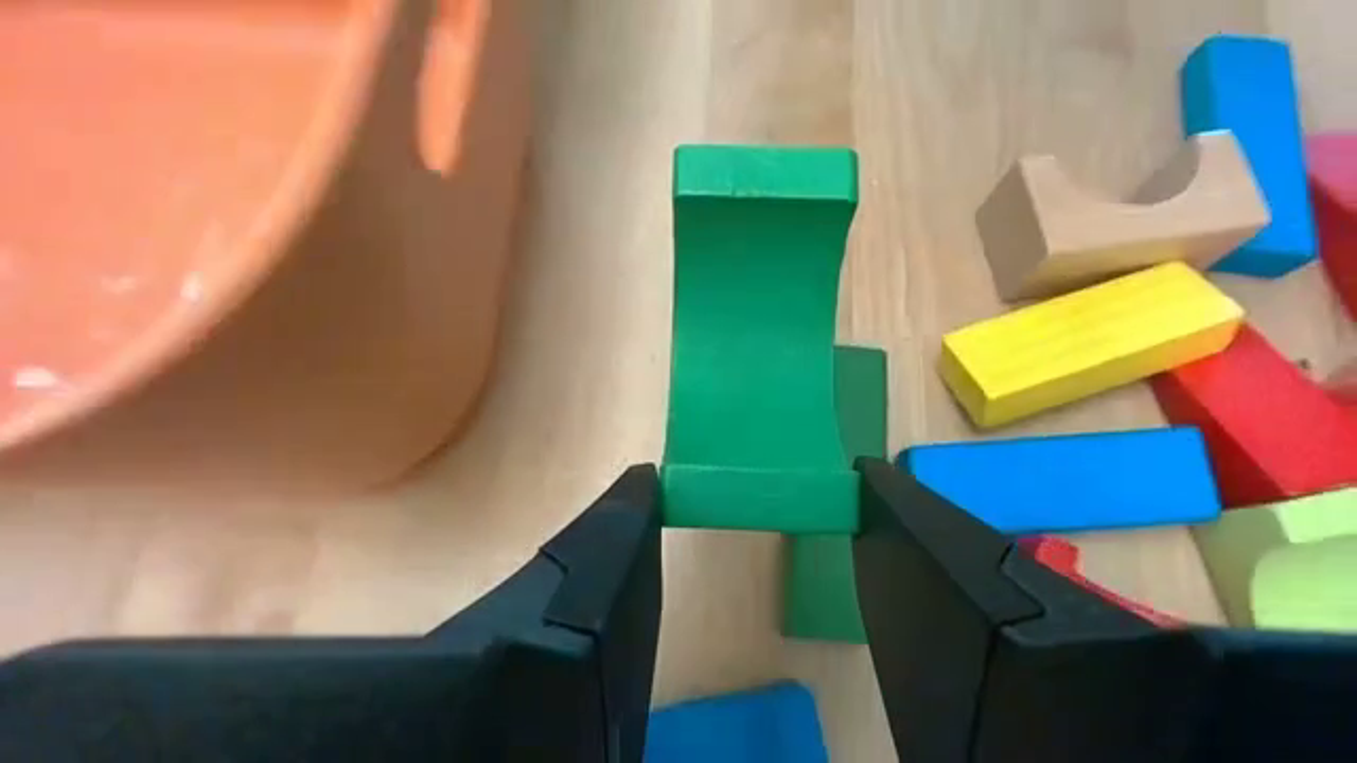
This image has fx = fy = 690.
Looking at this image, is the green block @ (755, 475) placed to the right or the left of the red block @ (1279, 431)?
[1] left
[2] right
1
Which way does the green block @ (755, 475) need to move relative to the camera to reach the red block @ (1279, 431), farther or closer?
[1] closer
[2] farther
2
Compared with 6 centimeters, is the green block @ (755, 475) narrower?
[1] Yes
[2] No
1
